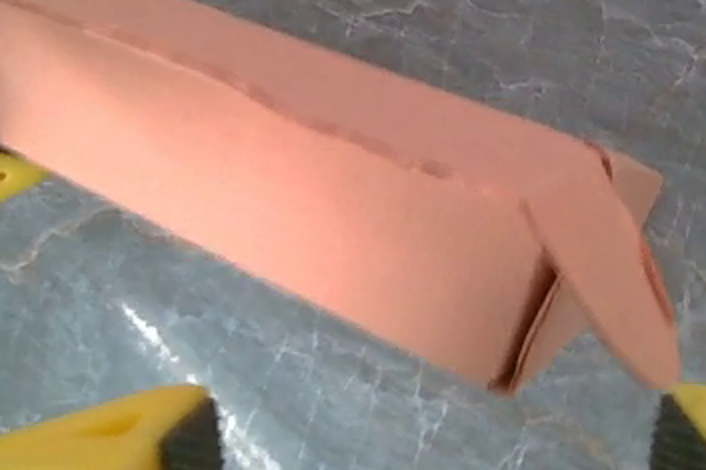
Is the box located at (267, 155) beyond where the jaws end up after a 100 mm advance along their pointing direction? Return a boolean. False
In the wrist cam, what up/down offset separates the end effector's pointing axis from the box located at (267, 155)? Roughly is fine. About 9 mm up.
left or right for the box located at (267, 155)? left
